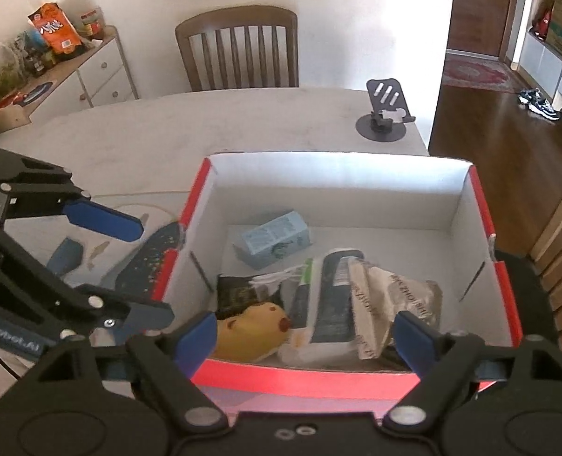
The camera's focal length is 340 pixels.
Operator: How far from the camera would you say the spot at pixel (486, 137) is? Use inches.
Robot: 59.6 inches
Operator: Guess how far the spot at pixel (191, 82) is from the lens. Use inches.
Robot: 45.8 inches
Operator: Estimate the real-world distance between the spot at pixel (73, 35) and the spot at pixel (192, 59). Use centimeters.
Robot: 43.4 centimeters
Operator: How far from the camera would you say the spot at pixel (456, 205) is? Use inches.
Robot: 13.5 inches
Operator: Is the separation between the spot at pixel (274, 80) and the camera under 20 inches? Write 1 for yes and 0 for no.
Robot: 0
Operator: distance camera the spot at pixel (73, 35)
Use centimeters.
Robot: 87.3 centimeters
